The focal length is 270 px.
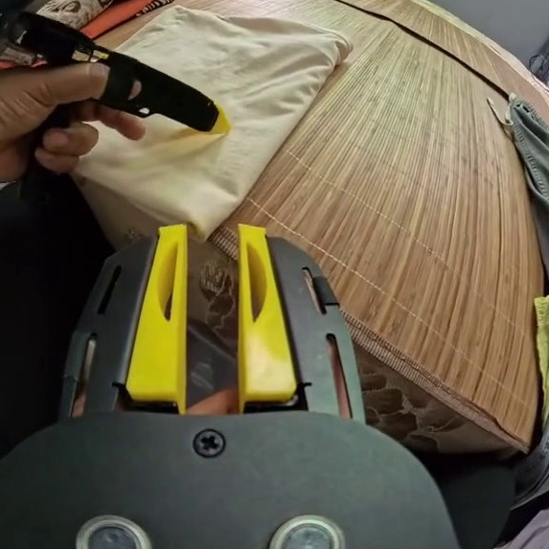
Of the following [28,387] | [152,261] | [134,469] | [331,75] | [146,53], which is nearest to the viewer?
[134,469]

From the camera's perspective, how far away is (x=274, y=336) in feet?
0.25

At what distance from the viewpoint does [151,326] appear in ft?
0.23

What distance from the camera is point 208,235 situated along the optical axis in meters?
0.18

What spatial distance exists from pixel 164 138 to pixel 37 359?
0.23 m

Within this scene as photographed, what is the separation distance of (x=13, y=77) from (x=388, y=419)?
37.6cm

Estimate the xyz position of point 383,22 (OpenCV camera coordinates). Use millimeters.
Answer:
(314, -587, 448)

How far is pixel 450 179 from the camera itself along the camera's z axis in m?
0.27

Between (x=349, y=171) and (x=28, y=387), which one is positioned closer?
(x=28, y=387)

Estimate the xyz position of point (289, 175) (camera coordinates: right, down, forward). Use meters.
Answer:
(0.015, -0.085, 0.223)

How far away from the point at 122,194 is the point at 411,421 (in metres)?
0.32

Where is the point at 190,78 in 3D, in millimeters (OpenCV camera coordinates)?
(-86, -220, 236)

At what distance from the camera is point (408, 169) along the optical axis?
0.26m

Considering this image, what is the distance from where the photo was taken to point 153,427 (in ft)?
0.15

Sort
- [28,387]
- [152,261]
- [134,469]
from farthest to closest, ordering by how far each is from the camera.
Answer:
[28,387]
[152,261]
[134,469]

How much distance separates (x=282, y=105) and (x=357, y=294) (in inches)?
7.86

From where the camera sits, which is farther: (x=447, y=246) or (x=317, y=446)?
(x=447, y=246)

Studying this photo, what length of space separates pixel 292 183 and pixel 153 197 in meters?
0.12

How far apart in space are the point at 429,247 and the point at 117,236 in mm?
301

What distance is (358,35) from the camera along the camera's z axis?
0.38 m

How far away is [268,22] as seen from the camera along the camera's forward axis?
28.6 centimetres

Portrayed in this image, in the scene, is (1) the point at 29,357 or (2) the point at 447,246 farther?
(2) the point at 447,246

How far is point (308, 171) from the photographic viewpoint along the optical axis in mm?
231
